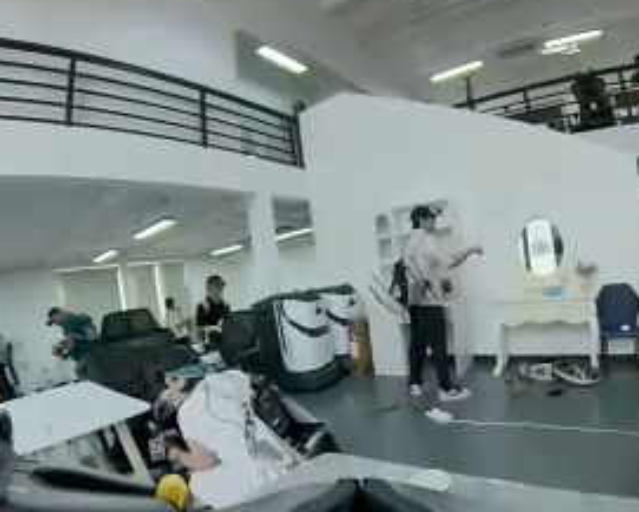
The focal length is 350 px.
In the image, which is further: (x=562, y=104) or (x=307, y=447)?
(x=562, y=104)

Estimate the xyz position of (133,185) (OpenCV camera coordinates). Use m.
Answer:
(-1.799, -0.710, 3.329)

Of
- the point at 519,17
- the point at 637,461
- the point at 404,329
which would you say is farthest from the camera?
the point at 519,17

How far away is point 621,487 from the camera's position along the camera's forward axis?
3.817ft

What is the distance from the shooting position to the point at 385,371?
12.534 feet

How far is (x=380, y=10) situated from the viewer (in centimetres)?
612.3

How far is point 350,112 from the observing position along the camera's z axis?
460.5 cm

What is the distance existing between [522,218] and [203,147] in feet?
11.467

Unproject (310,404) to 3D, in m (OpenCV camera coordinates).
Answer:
(-0.113, 1.446, 3.292)

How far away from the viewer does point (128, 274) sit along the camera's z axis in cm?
718.3

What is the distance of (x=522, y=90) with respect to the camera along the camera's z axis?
4747mm

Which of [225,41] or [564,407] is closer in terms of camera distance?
[564,407]

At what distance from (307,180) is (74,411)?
4078 mm

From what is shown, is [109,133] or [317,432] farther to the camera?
[109,133]

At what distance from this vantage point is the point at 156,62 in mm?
3857

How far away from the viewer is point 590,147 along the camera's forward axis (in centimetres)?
296.0

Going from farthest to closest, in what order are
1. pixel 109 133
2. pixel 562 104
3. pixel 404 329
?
pixel 562 104, pixel 404 329, pixel 109 133

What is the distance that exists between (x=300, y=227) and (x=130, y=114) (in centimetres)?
359.7

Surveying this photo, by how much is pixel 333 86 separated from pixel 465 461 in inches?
282.07

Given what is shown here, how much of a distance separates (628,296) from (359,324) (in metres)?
2.840

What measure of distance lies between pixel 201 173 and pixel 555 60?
7670 millimetres

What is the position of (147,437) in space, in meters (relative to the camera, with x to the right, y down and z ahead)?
(-0.922, 0.911, 1.638)

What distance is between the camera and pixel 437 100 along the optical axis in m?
8.004
